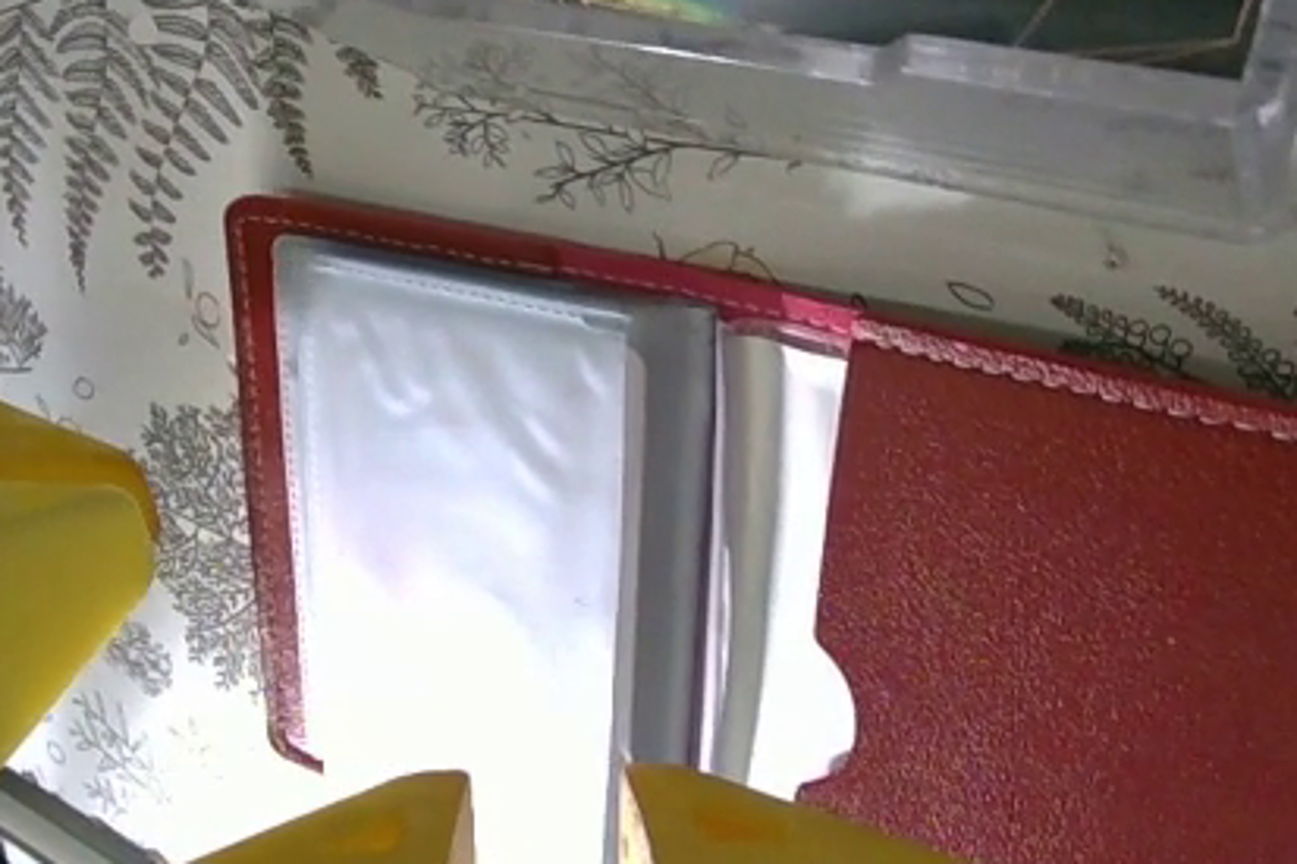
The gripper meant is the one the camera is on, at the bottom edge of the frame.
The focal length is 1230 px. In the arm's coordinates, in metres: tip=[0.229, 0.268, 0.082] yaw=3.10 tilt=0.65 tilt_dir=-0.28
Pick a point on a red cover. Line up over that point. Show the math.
Red cover: pixel (1128, 620)
Spot straight below the gripper: (867, 536)
Error right in the image ≈ 0.028 m
Error up in the image ≈ -0.002 m
Image right, in the arm's axes = (cos(yaw), sin(yaw)) = (cos(3.10), sin(3.10)) = (-0.999, 0.042)
Image up, in the arm's axes = (-sin(yaw), cos(yaw)) = (-0.042, -0.999)
Move = error right · image right + error up · image up = 0.028 · (-0.999, 0.042) + (-0.002) · (-0.042, -0.999) = (-0.028, 0.003) m
New position = tip + move = (0.229, 0.268) + (-0.028, 0.003) = (0.201, 0.271) m
Length of the move = √((-0.028)² + 0.003²) = 0.028 m
Lined up before the move (within 0.02 m)? 0.028 ≥ 0.02, so no
